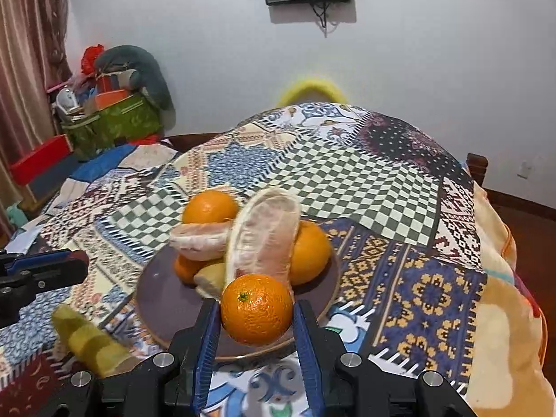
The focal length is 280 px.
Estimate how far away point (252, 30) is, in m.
1.093
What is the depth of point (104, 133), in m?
1.315
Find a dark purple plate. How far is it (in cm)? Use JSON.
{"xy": [168, 304], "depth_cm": 24.6}
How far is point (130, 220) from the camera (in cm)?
35.9
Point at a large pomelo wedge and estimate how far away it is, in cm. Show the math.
Location: (260, 242)
Endpoints: (230, 233), (294, 243)
Span in the image = √((294 − 230)² + (243 − 233)²) = 65 px
Real span ≈ 5.0 cm
Depth = focal length × real span ÷ span in the image = 280 × 5.0 ÷ 65 = 21.5 cm
